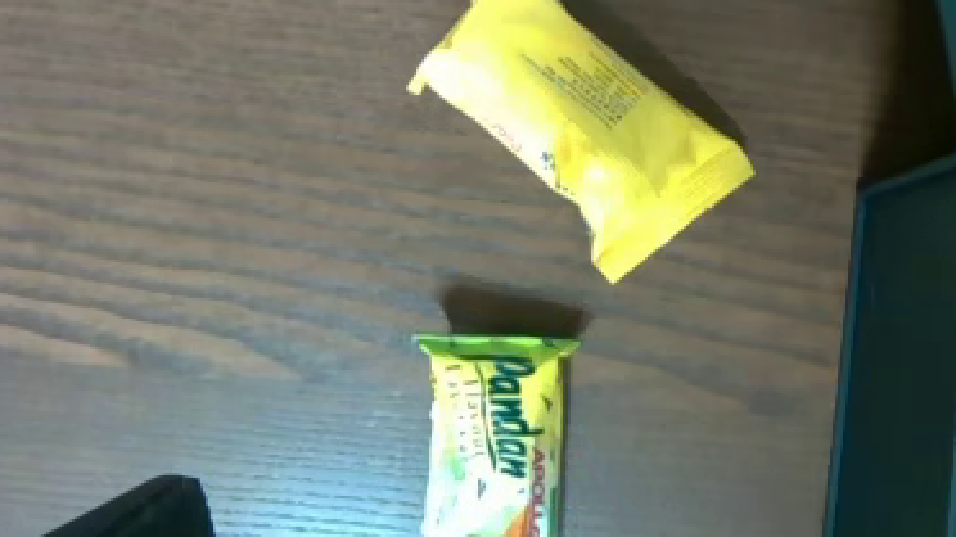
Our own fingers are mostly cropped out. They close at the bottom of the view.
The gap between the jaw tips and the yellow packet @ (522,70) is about 0.20m.
